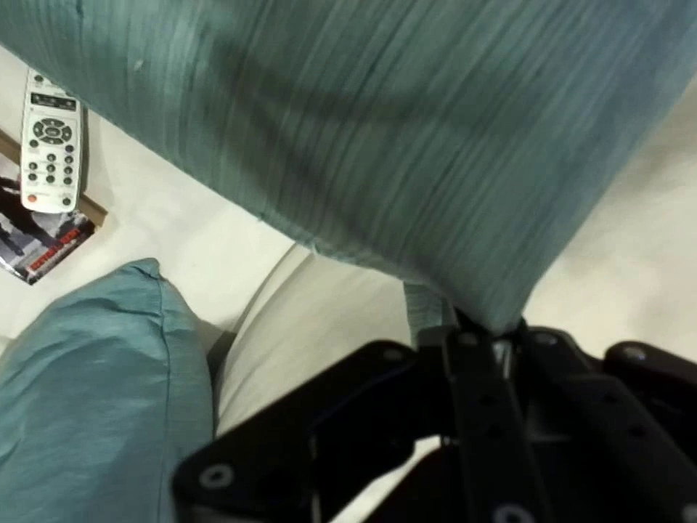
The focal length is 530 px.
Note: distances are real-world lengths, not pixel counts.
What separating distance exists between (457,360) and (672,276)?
1.036 feet

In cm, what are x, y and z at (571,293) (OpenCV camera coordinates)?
(16.7, 2.4, 38.9)

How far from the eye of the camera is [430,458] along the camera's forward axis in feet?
0.30

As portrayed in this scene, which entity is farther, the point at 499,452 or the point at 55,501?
the point at 55,501

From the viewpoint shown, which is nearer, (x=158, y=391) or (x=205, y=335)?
(x=158, y=391)

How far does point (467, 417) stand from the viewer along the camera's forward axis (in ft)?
0.30

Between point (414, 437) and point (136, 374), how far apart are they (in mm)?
525

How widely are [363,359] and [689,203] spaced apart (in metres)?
0.34

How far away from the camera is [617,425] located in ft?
0.29

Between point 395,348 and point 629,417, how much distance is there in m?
0.05

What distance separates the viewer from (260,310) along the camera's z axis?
2.080ft

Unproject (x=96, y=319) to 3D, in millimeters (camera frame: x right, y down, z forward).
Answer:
(-279, 65, 609)

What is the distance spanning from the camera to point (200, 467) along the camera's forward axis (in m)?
0.09

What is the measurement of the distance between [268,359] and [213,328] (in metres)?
0.14

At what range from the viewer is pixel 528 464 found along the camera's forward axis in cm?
7.7

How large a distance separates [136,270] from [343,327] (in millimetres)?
258

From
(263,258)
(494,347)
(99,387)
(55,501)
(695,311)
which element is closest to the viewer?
(494,347)

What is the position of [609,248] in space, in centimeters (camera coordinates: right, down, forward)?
(19.0, -0.9, 37.8)

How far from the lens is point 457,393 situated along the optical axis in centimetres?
9.9

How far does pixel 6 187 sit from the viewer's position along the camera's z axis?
0.52 metres

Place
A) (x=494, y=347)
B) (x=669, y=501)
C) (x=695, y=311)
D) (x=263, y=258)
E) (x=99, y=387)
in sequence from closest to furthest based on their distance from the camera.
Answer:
(x=669, y=501) < (x=494, y=347) < (x=695, y=311) < (x=99, y=387) < (x=263, y=258)

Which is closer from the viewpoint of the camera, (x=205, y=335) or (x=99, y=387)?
(x=99, y=387)

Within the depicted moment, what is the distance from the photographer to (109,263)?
2.007 feet
